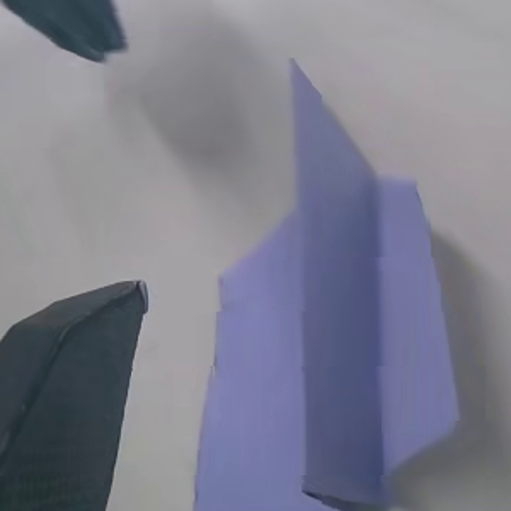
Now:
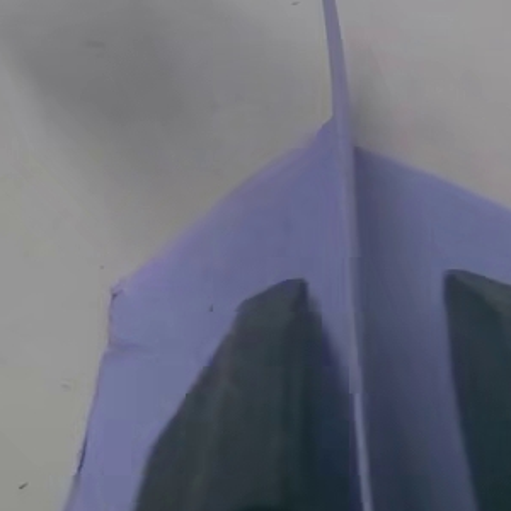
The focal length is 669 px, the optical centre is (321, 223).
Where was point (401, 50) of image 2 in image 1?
[412, 82]
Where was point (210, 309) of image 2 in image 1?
[296, 273]
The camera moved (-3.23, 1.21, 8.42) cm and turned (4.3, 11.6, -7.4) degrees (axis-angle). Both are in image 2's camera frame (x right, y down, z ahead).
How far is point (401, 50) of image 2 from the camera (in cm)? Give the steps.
In image 1: (412, 82)
Lens distortion: small
Without the rotation = (412, 82) rotated by (-4.3, -11.6, 7.4) degrees = (290, 139)
Parallax in x = 290 - 401 = -111 px
Pixels from centre = 290 - 321 = -31 px
Depth = (focal length × move right - pixels from centre × move ahead) / parallax = (669 × (-3.23) - (-31) × 8.42) / (-111) = (-2160.87 - (-261.02)) / (-111) = -1899.85 / (-111) = 17.1 cm
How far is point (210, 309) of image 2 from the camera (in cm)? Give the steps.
In image 1: (296, 273)
Lens distortion: small
Without the rotation = (296, 273) rotated by (-4.3, -11.6, 7.4) degrees = (147, 313)
Parallax in x = 147 - 210 = -63 px
Pixels from centre = 147 - 321 = -174 px
Depth = (focal length × move right - pixels from centre × move ahead) / parallax = (669 × (-3.23) - (-174) × 8.42) / (-63) = (-2160.87 - (-1465.08)) / (-63) = -695.79 / (-63) = 11.0 cm
